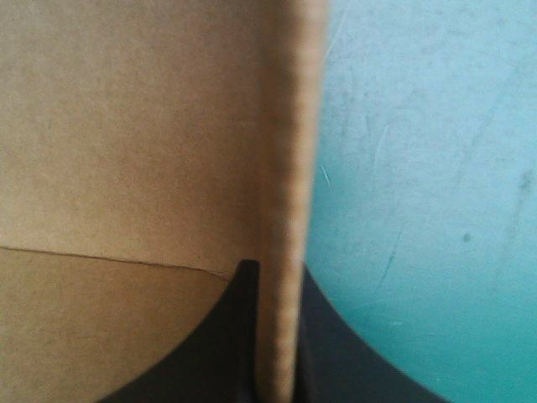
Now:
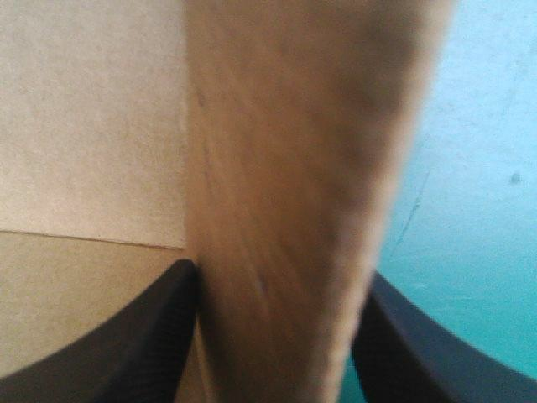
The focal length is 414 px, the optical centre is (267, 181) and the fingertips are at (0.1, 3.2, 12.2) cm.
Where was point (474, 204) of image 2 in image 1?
[437, 257]
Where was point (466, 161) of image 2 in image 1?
[429, 223]
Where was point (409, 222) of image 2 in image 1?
[386, 270]
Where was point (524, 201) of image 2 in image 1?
[474, 255]
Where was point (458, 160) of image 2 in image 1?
[423, 222]
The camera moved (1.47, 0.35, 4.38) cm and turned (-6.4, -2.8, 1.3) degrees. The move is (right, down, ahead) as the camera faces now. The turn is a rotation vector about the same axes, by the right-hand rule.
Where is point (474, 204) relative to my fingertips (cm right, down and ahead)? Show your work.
Same point in image 1: (437, 257)
Lens distortion: small
Corrected for the turn = (437, 257) rotated by (6.4, 2.8, -1.3) degrees = (460, 207)
Parallax in x = 460 − 474 = -14 px
Pixels from centre = 460 − 267 = 193 px
Depth = (focal length × move right − pixels from centre × move ahead) ÷ parallax = (414 × 1.47 − 193 × 4.38) ÷ (-14) = (608.58 − 845.34) ÷ (-14) = -236.76 ÷ (-14) = 16.9 cm
Right of the camera = (x − centre x) × depth ÷ focal length = (474 − 267) × 16.9 ÷ 414 = 8.4 cm
Down from the camera = (y − centre y) × depth ÷ focal length = (204 − 181) × 16.9 ÷ 414 = 0.9 cm
From the fingertips = (right, down, depth) − fingertips = (8.4, 0.9, 16.9) − (0.1, 3.2, 12.2) = (8.3, -2.3, 4.7) cm
Between the fingers? no
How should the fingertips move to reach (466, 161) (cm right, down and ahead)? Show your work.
Same point in image 1: (429, 223)
Lens distortion: small, but there's too little parallax to triangulate reliably
Estimated depth ≈ 15.7 cm
Right of the camera = (x − centre x) × depth ÷ focal length = (466 − 267) × 15.7 ÷ 414 = 7.5 cm
Down from the camera = (y − centre y) × depth ÷ focal length = (161 − 181) × 15.7 ÷ 414 = -0.8 cm
From the fingertips = (right, down, depth) − fingertips = (7.5, -0.8, 15.7) − (0.1, 3.2, 12.2) = (7.4, -4.0, 3.5) cm
Between the fingers? no
